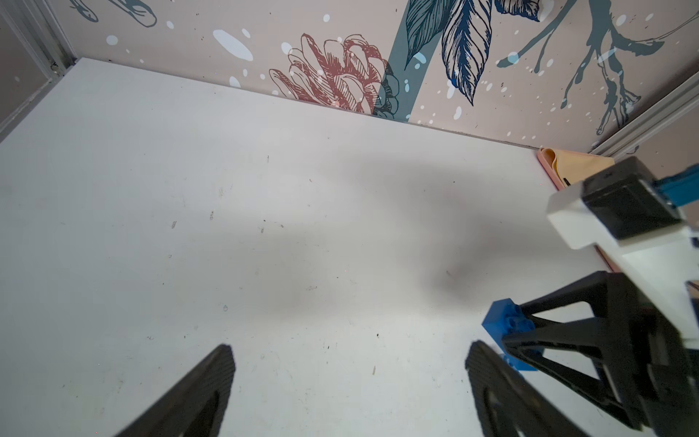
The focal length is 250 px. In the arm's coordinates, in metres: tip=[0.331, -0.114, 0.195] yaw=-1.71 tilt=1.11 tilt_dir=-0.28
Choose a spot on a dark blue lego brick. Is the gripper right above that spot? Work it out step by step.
Dark blue lego brick: pixel (506, 321)
Going straight down, the gripper lands at: (297, 382)
Offset right in the image ≈ 0.146 m
Offset up in the image ≈ 0.033 m
Image right, in the arm's axes = (cos(yaw), sin(yaw)) = (cos(-1.71), sin(-1.71)) = (-0.139, -0.990)
Image up, in the arm's axes = (-sin(yaw), cos(yaw)) = (0.990, -0.139)
Move = offset right × image right + offset up × image up = 0.146 × (-0.139, -0.990) + 0.033 × (0.990, -0.139) = (0.012, -0.149) m
New position = tip + move = (0.331, -0.114) + (0.012, -0.149) = (0.343, -0.263) m
Distance to move = √(0.012² + (-0.149)²) = 0.149 m
Lined up (within 0.02 m)? 0.149 ≥ 0.02, so no
